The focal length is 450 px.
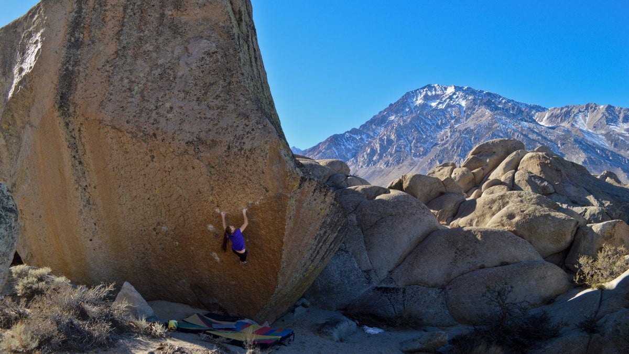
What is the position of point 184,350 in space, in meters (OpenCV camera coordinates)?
(-1.68, 2.23, 5.86)

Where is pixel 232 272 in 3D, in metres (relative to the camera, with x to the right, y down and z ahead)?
(-1.46, 1.71, 8.12)

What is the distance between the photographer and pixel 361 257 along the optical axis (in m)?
11.6

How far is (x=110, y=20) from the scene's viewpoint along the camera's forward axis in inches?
311

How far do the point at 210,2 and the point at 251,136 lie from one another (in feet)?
8.62

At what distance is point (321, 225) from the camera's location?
805 centimetres

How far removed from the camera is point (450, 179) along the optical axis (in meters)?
18.9

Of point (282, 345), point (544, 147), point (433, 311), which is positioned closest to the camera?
point (282, 345)

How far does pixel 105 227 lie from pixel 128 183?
40.0 inches

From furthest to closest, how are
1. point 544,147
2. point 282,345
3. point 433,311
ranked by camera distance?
1. point 544,147
2. point 433,311
3. point 282,345

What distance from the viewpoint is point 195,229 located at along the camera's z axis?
7797 millimetres

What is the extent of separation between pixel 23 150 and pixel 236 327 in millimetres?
4997

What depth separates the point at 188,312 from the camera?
8.28 metres

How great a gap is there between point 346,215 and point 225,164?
2833mm

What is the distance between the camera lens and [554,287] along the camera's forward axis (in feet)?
33.8

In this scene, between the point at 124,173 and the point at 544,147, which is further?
the point at 544,147

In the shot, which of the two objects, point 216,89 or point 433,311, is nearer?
point 216,89

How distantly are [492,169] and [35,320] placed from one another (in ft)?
70.9

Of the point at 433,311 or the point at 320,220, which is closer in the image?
the point at 320,220

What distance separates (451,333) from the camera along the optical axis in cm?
943

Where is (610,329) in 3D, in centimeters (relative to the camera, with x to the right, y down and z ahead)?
(492, 254, 754)

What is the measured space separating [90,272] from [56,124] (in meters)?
2.77

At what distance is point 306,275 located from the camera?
871cm
